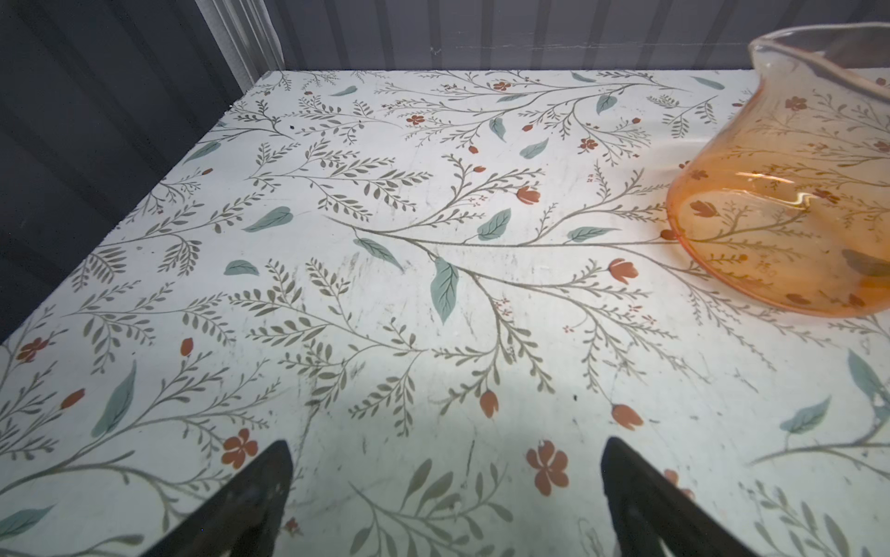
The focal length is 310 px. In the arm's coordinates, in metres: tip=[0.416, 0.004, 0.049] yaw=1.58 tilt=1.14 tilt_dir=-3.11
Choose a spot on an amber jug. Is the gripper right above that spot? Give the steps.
Amber jug: pixel (780, 198)
Where the gripper would land: (448, 479)
Gap right in the picture ≈ 0.207 m
Gap up in the picture ≈ 0.133 m
Picture right, in the arm's axes = (cos(yaw), sin(yaw)) = (cos(1.58), sin(1.58)) = (-0.009, 1.000)
Picture up, in the arm's axes = (-sin(yaw), cos(yaw)) = (-1.000, -0.009)
Move = gap right × picture right + gap up × picture up = 0.207 × (-0.009, 1.000) + 0.133 × (-1.000, -0.009) = (-0.135, 0.206) m
Goal = tip + move = (0.416, 0.004) + (-0.135, 0.206) = (0.281, 0.210) m
Distance to move = √((-0.135)² + 0.206²) = 0.246 m
Lined up (within 0.02 m)? 0.246 ≥ 0.02, so no
